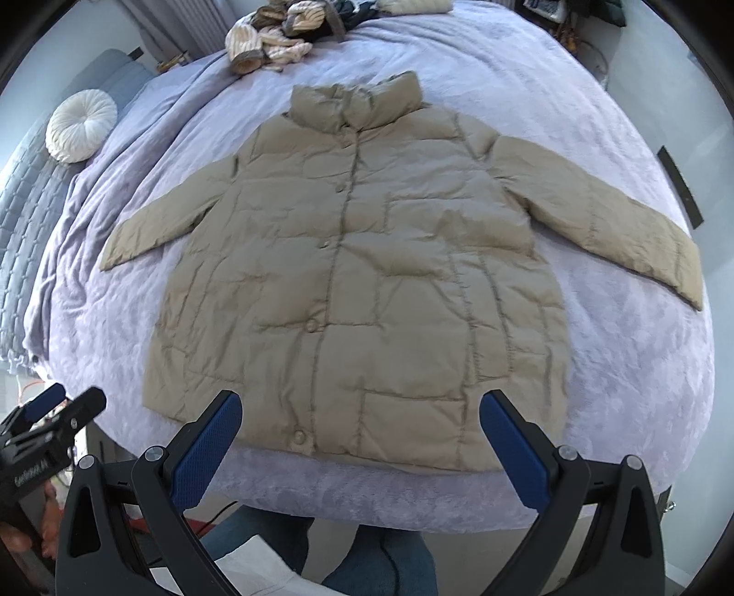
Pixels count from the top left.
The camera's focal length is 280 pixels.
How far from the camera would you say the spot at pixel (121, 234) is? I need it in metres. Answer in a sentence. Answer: The camera is separated from the spot at pixel (121, 234) by 0.477 metres.
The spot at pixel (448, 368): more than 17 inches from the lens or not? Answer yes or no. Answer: No.
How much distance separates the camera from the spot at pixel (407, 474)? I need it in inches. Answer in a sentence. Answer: Relative to the camera, the spot at pixel (407, 474) sits at a depth of 10.2 inches.
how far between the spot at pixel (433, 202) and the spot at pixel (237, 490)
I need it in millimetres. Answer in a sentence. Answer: The real-world distance between the spot at pixel (433, 202) and the spot at pixel (237, 490) is approximately 448 millimetres.
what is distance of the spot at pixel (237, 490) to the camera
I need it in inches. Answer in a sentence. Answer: The camera is separated from the spot at pixel (237, 490) by 11.5 inches.
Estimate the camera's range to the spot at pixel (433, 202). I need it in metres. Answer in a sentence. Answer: The estimated depth of the spot at pixel (433, 202) from the camera is 0.325 metres.
